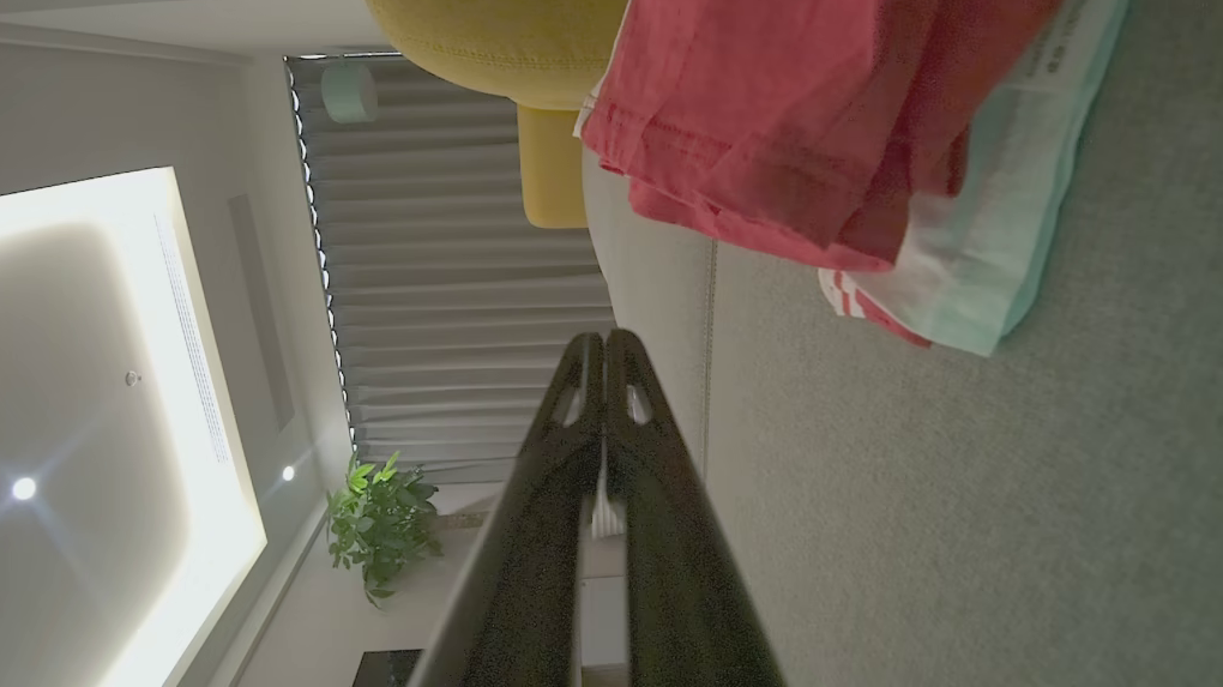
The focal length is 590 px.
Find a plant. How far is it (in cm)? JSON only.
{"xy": [383, 511], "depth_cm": 351.8}
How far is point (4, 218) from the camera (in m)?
1.928
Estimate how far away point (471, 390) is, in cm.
426.9
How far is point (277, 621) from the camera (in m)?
3.217
